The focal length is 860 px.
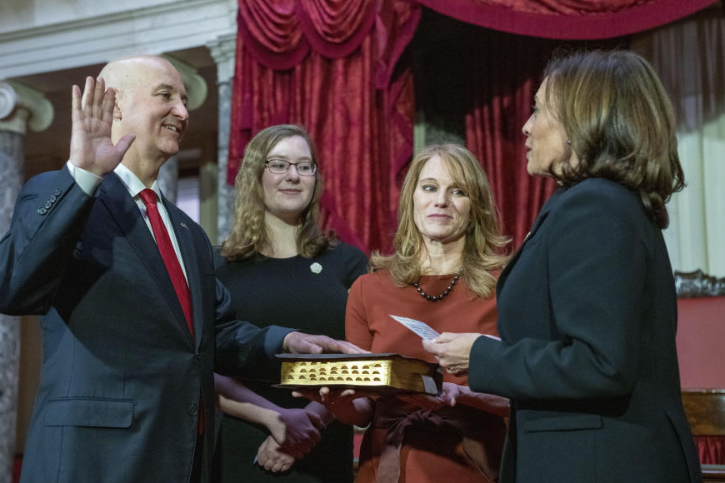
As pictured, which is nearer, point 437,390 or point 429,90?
point 437,390

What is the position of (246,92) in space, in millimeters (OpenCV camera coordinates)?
(-745, -953, 5469)

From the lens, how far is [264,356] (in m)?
2.38

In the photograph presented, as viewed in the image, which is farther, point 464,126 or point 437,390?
point 464,126

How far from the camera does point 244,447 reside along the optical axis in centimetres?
259

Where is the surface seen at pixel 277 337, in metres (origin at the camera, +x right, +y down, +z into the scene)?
(-0.24, 0.27, 2.40)

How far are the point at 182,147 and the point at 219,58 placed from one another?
10.8 ft

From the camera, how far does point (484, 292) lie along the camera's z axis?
226 cm

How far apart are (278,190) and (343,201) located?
91.6 inches

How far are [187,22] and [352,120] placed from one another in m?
1.52

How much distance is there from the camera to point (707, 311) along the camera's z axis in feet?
15.3

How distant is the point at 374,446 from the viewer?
2.18 meters

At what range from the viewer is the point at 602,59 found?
1642 millimetres

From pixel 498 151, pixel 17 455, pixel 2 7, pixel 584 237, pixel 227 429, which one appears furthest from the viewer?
pixel 17 455

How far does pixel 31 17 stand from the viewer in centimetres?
635

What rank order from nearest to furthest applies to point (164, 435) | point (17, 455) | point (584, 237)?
point (584, 237)
point (164, 435)
point (17, 455)

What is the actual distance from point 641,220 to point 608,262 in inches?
4.9

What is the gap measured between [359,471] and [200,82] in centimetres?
458

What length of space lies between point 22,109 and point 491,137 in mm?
3723

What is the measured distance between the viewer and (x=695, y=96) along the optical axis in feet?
17.3

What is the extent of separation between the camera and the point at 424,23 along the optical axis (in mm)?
5420

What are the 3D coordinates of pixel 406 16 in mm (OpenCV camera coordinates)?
(253, -1305, 4956)

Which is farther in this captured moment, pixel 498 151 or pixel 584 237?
pixel 498 151
